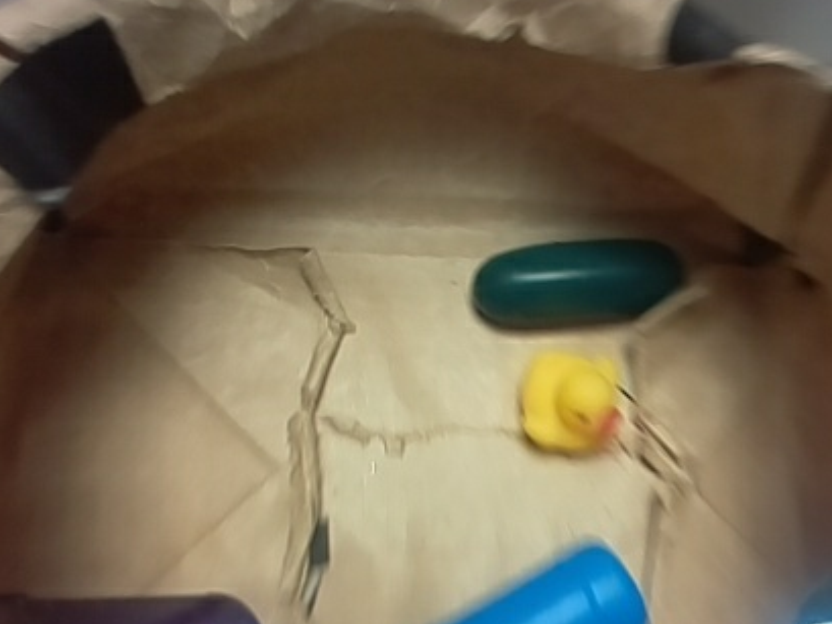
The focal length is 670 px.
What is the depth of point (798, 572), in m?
0.206
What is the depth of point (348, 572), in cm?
20.1
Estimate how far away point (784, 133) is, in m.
0.163
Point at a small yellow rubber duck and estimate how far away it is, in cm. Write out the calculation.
Location: (568, 393)
Edges: (521, 402), (617, 402)
Size in the image = 617 − 521 = 96 px
True size ≈ 3.1 cm
Distance from the camera = focal length × true size ÷ size in the image = 670 × 3.1 ÷ 96 = 21.6 cm
